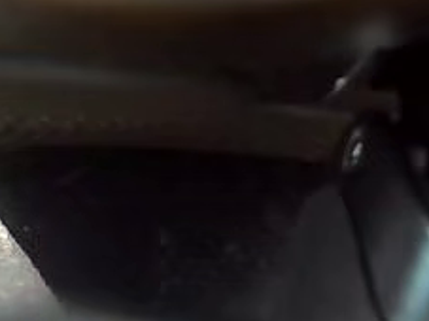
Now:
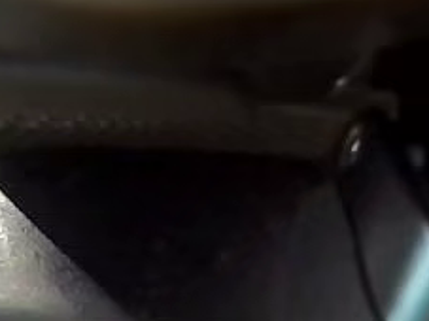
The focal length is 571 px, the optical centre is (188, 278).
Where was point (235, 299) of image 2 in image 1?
moved
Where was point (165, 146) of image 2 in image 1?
on the gripper
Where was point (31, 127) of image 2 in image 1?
on the gripper
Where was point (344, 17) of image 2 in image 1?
on the gripper
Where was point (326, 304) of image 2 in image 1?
on the gripper
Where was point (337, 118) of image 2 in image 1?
on the gripper
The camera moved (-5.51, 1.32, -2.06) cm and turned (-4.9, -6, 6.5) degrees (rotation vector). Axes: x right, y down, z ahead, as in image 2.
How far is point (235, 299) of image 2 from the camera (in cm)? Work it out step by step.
In image 1: it moved, so can't triangulate
Depth by eye ≈ 7.2 cm
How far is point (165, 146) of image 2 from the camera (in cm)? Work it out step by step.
In image 1: it moves with the camera, so can't triangulate
Depth by eye ≈ 7.3 cm
